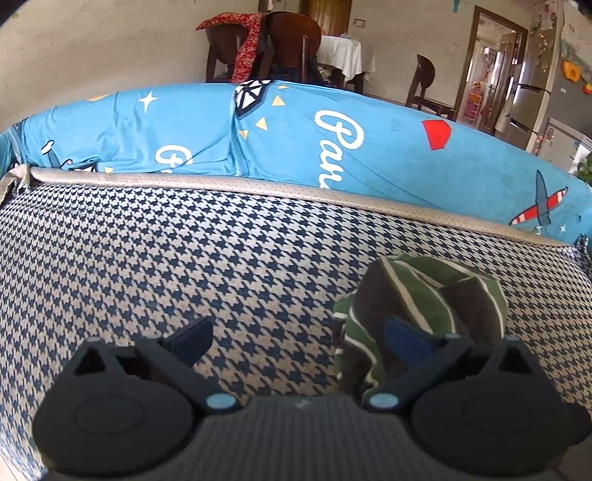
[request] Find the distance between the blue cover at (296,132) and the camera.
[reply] 421 mm
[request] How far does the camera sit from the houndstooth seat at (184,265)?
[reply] 321 mm
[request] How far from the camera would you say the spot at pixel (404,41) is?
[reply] 2740 mm
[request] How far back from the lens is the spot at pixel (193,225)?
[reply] 373 mm
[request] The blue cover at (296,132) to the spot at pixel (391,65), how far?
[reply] 3766 mm
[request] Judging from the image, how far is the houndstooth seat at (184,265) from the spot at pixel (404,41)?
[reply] 4121 mm
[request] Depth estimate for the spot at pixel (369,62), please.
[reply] 1926 mm
